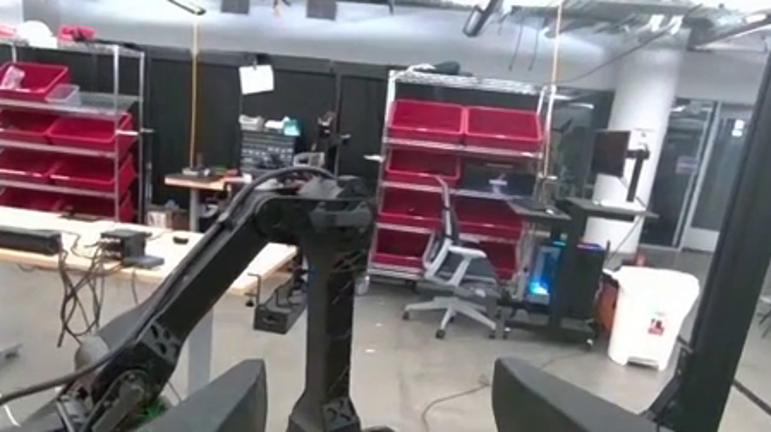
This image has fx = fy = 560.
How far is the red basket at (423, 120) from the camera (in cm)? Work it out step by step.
True size ≈ 59.2 cm
Edge pixels: (389, 117), (464, 125)
Size in the image = √((464 - 389)² + (125 - 117)²) = 75 px
Depth = focal length · true size / size in the image = 560 · 59.2 / 75 = 442.0 cm
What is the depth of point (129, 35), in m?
4.879
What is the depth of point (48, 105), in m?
4.442
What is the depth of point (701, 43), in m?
4.443
